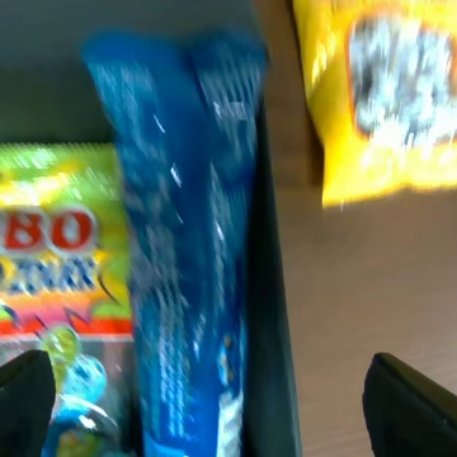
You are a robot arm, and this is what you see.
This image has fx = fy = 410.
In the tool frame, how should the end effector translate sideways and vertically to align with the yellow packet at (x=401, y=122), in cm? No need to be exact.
right 10 centimeters, then up 3 centimeters
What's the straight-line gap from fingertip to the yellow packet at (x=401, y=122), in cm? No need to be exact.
18 centimeters
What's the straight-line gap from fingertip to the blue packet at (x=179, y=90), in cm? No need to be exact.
8 centimeters
